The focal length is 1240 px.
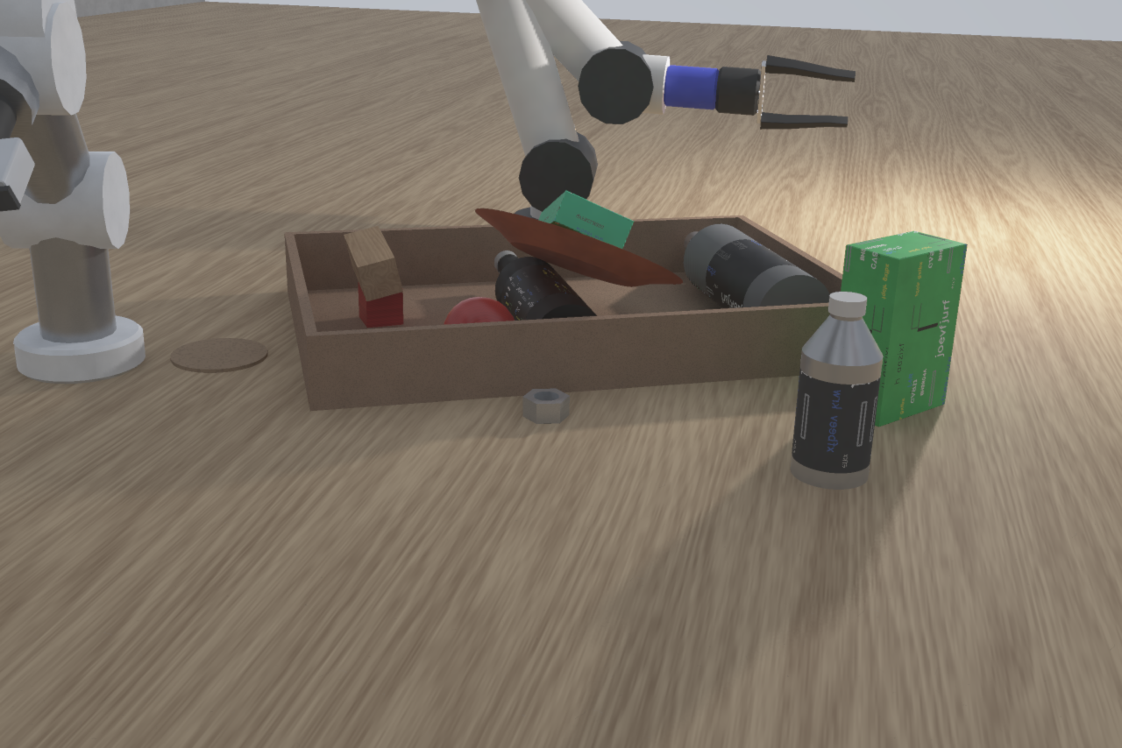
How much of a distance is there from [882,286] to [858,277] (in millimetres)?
28

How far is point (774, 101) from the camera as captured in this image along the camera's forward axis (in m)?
3.229

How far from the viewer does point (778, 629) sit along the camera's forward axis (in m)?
0.837

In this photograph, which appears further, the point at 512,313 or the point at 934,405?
the point at 512,313

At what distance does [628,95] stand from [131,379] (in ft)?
2.648

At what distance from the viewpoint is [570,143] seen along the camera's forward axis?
67.90 inches

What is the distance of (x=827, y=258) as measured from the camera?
174.9 centimetres

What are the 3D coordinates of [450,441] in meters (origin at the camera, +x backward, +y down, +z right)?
(-1.117, 0.061, -0.099)

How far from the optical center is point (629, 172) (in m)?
2.292

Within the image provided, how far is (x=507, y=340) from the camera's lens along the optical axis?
1.204m

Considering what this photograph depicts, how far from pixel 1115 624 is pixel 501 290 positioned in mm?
749

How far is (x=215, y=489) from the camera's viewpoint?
1.016 meters

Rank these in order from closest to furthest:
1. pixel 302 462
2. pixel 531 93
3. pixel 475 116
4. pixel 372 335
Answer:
pixel 302 462 → pixel 372 335 → pixel 531 93 → pixel 475 116

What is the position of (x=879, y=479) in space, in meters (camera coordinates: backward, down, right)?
(-1.065, 0.091, 0.273)

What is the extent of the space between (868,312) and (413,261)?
62.3cm

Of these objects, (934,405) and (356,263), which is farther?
(356,263)

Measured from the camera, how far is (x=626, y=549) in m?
0.936
